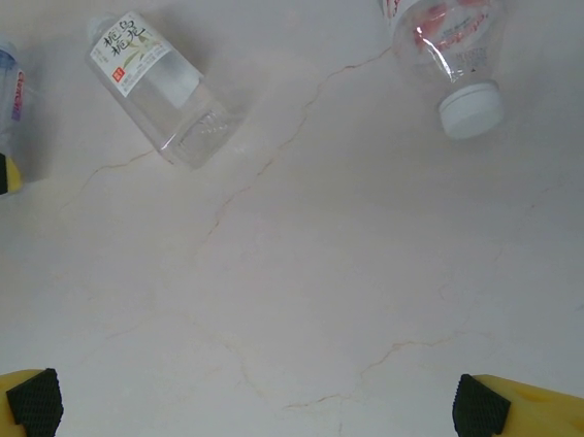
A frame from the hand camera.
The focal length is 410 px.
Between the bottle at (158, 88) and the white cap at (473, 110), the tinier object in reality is the white cap.
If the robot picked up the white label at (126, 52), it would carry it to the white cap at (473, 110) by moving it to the right in the frame.
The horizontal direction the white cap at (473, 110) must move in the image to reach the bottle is left.
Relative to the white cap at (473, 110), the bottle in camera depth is farther.
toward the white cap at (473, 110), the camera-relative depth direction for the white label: closer
